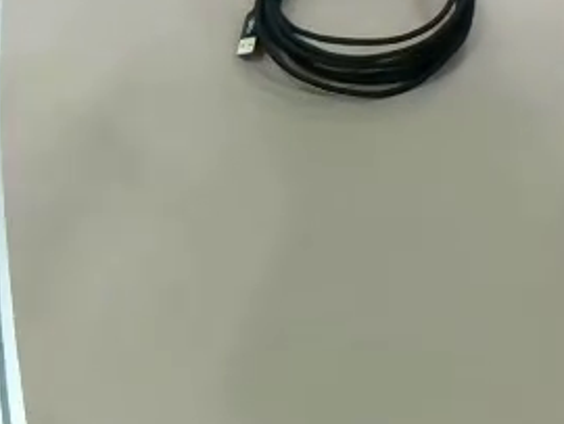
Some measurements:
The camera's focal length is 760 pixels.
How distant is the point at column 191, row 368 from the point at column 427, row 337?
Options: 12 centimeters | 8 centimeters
12 centimeters
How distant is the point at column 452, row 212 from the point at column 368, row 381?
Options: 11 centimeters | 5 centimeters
11 centimeters
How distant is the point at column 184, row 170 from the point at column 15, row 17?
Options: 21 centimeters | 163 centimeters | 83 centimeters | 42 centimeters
21 centimeters
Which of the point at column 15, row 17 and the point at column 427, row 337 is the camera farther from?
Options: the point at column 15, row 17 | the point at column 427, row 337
the point at column 15, row 17
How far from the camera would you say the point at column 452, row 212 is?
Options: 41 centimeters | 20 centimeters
41 centimeters
